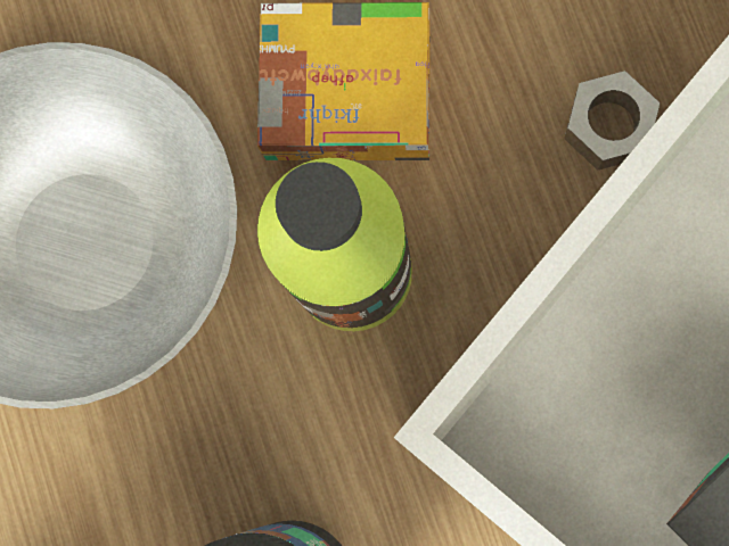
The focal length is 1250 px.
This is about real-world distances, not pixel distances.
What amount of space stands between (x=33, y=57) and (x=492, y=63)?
21.5 cm

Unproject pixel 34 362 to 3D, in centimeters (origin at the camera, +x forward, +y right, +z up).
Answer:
(57.9, -15.1, -4.1)

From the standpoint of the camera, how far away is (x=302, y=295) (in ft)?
1.591

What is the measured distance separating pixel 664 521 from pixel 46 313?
0.999 ft

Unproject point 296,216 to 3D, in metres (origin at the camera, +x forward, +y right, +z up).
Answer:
(0.441, -0.024, 0.020)

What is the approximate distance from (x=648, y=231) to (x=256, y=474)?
0.711 feet

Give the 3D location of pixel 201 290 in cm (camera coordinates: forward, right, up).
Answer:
(57.1, -7.4, -0.8)

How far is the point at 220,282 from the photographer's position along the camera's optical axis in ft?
1.785

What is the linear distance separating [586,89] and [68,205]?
0.253m

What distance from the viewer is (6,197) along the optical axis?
60.7cm

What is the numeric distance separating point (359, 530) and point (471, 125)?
20.0 cm

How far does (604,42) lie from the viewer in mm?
605

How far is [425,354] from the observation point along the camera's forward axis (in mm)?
587

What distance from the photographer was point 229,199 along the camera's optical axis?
0.549m

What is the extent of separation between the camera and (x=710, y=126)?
0.591m

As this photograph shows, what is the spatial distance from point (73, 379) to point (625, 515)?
0.258 metres

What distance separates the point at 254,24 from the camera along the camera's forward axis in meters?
0.618

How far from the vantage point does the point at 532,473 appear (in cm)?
57.2
